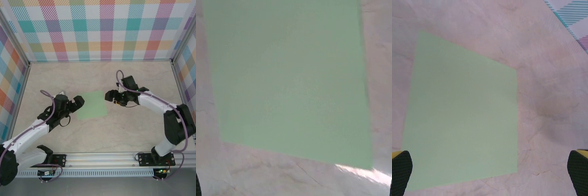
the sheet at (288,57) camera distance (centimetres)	23
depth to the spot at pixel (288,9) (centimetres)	22
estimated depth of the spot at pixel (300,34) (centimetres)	21
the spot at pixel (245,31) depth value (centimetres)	26
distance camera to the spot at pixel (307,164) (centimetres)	23
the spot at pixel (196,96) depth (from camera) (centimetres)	34
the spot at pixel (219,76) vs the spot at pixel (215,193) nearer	spot at pixel (219,76)
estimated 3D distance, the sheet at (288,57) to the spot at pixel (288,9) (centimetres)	4
